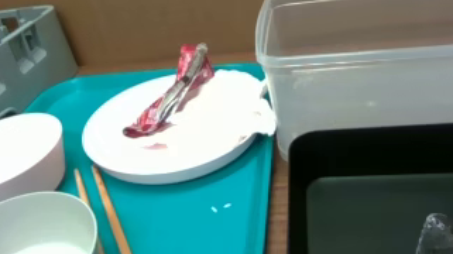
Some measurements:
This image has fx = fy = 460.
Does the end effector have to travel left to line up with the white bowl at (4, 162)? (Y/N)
Y.
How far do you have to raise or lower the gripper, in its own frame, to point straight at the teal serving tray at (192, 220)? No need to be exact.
Down by 19 centimeters.
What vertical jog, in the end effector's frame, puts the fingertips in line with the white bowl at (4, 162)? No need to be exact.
Down by 20 centimeters.
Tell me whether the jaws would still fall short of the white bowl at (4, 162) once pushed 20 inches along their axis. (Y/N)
N.
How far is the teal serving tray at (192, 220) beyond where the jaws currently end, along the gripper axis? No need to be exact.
21 centimeters.
